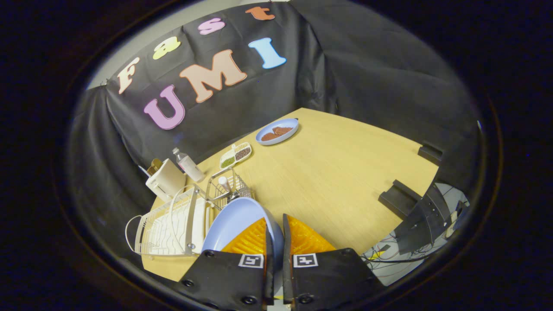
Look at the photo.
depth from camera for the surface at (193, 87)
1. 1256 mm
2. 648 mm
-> 2.
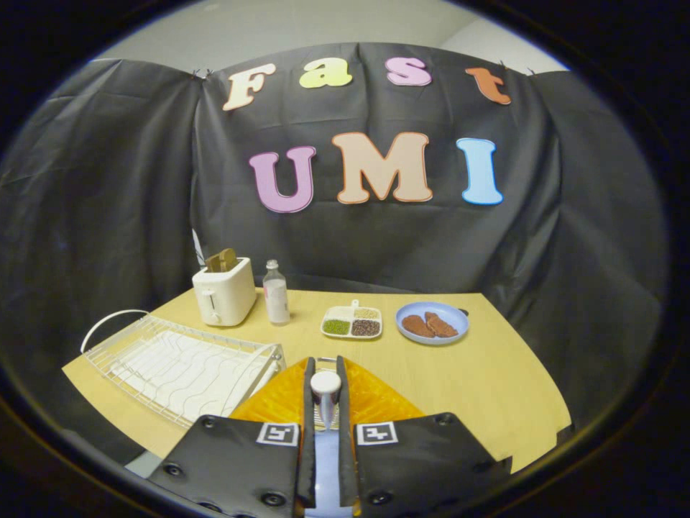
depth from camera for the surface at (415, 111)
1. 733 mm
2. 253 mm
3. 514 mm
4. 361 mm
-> 1.
